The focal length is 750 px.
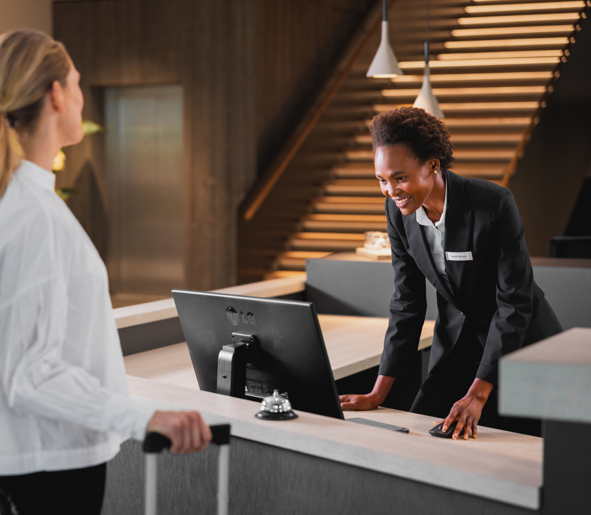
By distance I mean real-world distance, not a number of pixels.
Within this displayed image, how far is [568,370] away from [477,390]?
97cm

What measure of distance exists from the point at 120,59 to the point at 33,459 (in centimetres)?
801

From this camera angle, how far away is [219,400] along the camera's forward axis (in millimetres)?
1753

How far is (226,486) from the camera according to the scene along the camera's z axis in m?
1.30

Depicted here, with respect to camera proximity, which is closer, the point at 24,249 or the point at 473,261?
the point at 24,249

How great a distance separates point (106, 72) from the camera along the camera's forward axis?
870 cm

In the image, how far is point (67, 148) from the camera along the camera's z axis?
8.95m

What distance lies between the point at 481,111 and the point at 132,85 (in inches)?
157

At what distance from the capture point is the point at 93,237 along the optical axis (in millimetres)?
9008

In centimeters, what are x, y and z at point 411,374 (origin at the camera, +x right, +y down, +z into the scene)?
(36, 37, 237)

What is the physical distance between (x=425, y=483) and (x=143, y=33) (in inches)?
314

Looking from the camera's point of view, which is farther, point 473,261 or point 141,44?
point 141,44

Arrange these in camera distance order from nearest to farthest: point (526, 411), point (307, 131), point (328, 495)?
point (526, 411)
point (328, 495)
point (307, 131)

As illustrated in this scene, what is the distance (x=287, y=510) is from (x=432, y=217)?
1.08 meters

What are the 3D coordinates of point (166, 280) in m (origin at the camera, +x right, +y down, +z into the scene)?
(-1.51, 0.27, 8.87)

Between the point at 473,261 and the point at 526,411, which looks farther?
the point at 473,261

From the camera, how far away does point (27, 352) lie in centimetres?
114

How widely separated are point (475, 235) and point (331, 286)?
197 centimetres

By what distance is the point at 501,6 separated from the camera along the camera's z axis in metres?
9.66

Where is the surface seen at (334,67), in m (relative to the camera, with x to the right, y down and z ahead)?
(0.46, -2.23, 8.84)

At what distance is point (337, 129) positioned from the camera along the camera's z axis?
28.3 feet

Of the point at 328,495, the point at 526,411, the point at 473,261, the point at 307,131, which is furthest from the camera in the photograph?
the point at 307,131

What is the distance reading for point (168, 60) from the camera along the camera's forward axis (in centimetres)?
842
